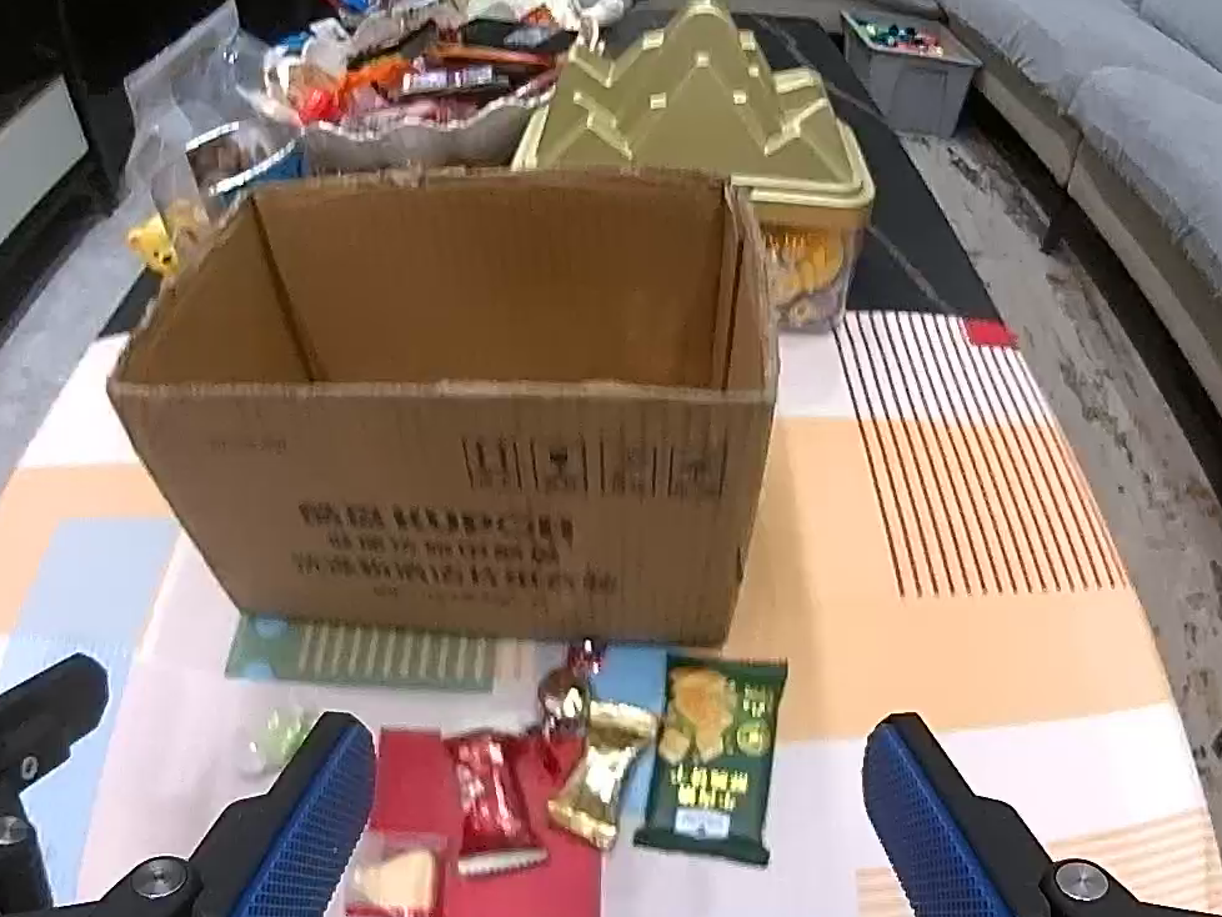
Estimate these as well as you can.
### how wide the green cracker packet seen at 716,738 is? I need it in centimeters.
Close to 4.7 cm.

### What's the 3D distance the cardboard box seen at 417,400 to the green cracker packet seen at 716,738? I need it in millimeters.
181 mm

